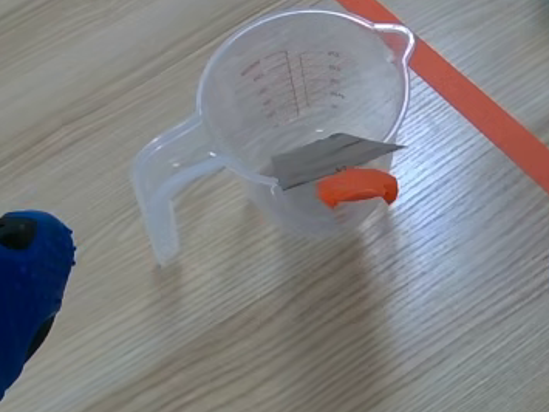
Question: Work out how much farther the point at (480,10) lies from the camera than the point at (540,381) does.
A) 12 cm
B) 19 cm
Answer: A) 12 cm

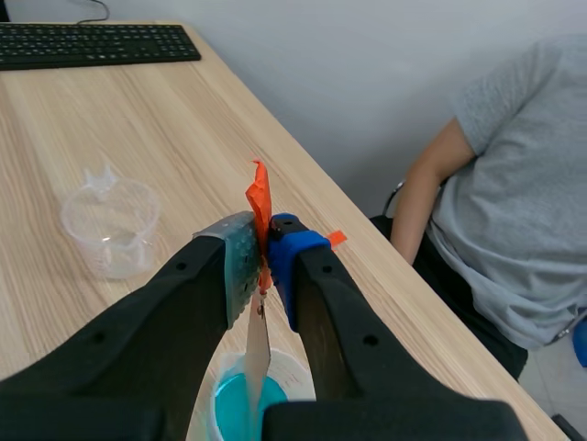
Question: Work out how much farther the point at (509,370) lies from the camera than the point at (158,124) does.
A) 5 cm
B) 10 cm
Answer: B) 10 cm

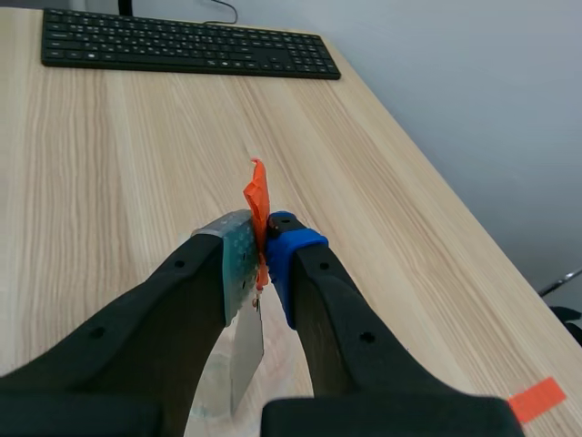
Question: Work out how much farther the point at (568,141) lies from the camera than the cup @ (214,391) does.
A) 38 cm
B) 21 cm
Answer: A) 38 cm

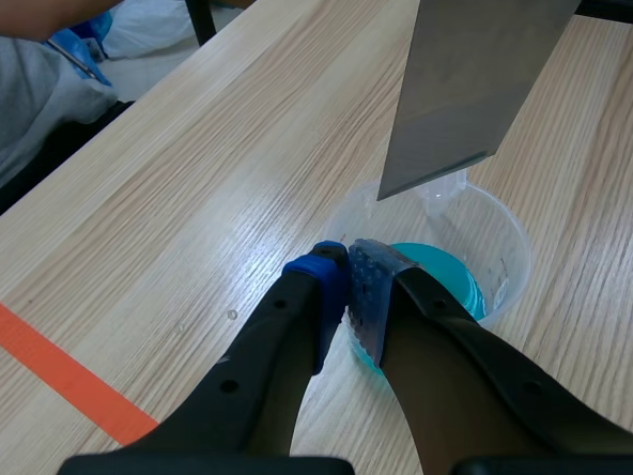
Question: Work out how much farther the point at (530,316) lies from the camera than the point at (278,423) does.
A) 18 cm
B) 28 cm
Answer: A) 18 cm

